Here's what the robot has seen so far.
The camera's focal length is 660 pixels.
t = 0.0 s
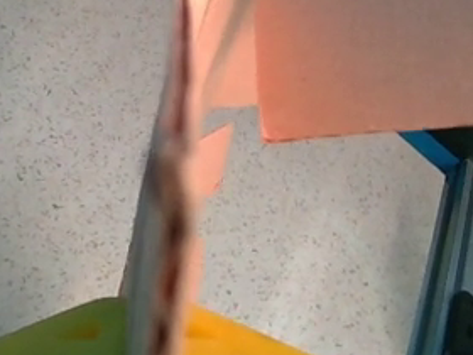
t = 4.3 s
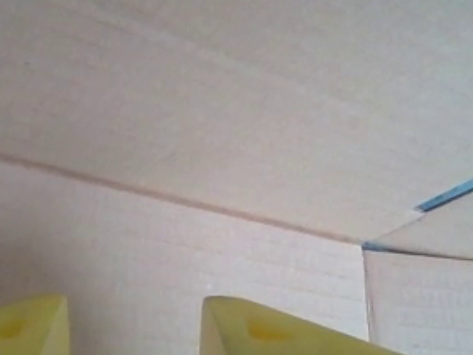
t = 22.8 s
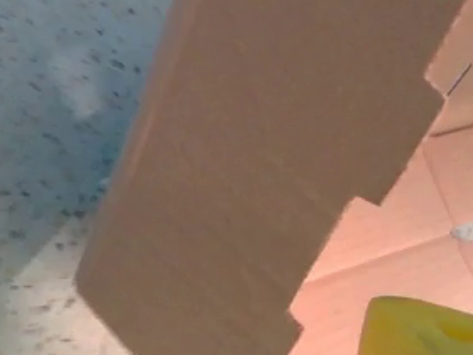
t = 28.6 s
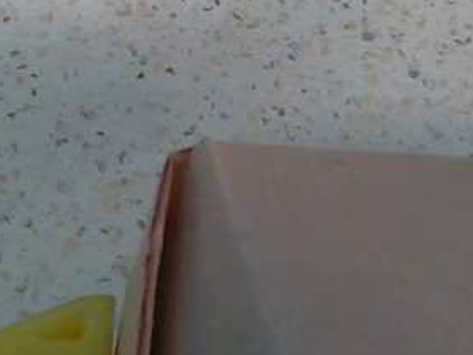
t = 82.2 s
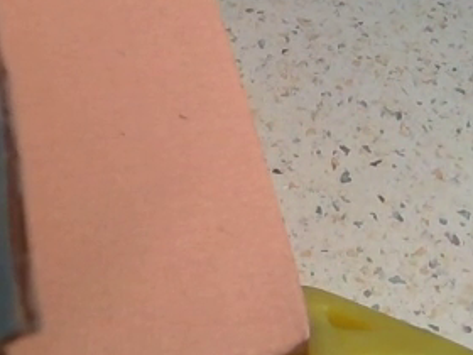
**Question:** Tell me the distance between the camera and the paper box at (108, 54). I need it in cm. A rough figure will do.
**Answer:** Around 9 cm

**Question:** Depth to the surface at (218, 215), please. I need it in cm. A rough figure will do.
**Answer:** Around 8 cm

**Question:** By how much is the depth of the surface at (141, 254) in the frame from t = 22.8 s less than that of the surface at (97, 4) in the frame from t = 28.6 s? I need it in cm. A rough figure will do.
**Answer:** 5 cm

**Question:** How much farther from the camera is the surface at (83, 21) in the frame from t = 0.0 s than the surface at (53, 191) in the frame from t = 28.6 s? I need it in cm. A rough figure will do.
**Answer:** 41 cm

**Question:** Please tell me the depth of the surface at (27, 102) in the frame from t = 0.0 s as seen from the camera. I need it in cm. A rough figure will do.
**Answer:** Around 48 cm

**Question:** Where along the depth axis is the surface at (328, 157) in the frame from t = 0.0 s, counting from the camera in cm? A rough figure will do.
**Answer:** Around 67 cm

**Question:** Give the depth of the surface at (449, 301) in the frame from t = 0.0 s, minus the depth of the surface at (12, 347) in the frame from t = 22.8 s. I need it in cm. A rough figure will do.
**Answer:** 50 cm

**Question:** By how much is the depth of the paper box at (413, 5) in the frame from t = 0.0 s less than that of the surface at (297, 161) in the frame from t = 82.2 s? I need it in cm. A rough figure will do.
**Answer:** 10 cm

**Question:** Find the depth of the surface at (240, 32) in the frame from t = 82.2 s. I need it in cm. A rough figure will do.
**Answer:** Around 23 cm

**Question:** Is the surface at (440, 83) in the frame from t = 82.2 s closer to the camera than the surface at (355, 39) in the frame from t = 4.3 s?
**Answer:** No

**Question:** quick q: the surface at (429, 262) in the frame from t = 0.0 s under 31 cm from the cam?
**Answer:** No

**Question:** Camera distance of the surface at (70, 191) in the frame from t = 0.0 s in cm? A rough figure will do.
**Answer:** Around 46 cm

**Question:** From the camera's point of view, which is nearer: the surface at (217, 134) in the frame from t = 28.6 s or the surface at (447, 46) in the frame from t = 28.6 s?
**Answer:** The surface at (217, 134) in the frame from t = 28.6 s

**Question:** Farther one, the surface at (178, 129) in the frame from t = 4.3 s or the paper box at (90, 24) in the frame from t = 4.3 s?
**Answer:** The surface at (178, 129) in the frame from t = 4.3 s

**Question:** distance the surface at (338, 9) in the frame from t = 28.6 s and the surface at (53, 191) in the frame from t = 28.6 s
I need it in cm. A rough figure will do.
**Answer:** Around 11 cm

